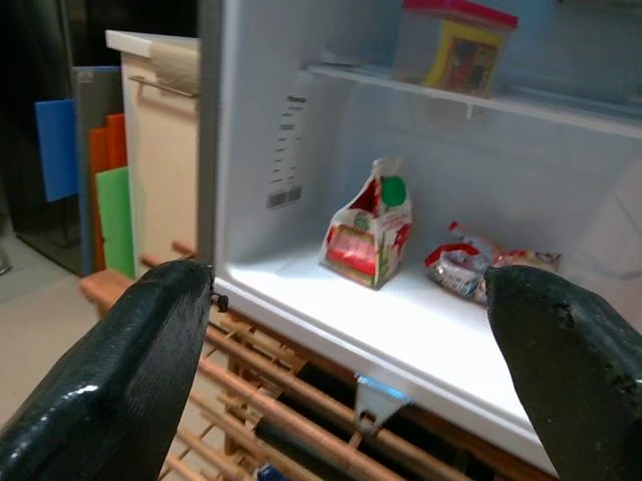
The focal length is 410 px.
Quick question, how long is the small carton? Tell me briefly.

The actual length of the small carton is close to 12.2 cm.

